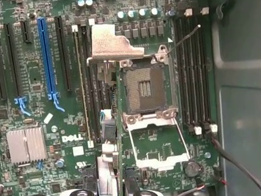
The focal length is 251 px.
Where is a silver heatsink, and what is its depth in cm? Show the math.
Location: (26, 143)
Opposite edges: (8, 148), (44, 142)
Apparent span = √((44 - 8)² + (148 - 142)²) = 36 px
Actual span ≈ 4.4 cm
Distance = focal length · actual span / apparent span = 251 · 4.4 / 36 = 30.7 cm
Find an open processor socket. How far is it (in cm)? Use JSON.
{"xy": [146, 89], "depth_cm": 31.6}
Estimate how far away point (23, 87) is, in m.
0.311
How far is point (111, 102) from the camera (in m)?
0.315
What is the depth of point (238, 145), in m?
0.289
